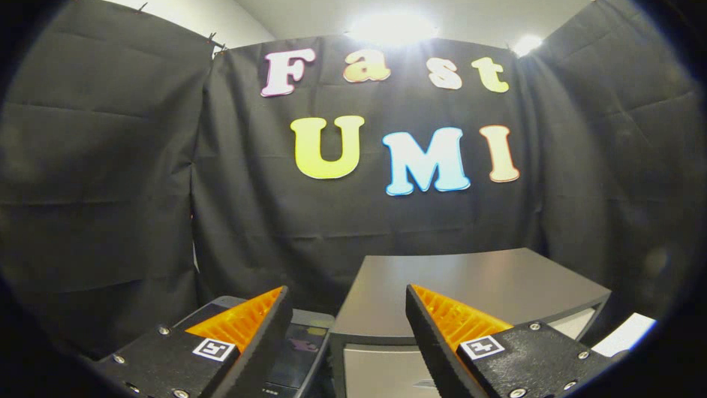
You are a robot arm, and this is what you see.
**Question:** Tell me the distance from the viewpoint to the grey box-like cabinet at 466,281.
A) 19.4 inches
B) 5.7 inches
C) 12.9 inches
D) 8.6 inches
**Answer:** C

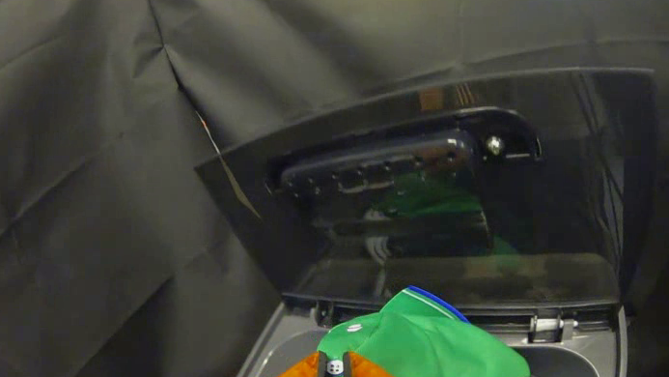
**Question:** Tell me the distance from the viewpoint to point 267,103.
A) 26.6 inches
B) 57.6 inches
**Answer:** A

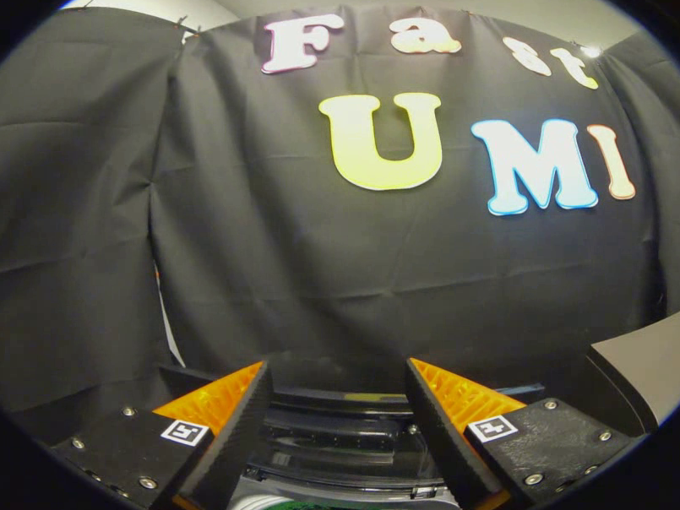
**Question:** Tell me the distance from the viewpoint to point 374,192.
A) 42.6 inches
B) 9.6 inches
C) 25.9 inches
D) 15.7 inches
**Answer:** C

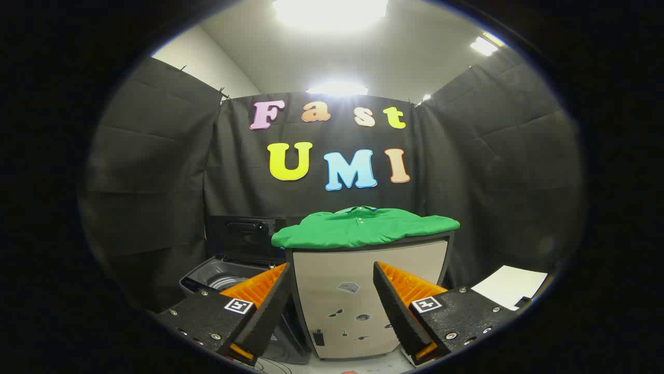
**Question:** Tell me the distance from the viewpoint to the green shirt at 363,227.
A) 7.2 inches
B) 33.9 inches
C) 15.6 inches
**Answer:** C

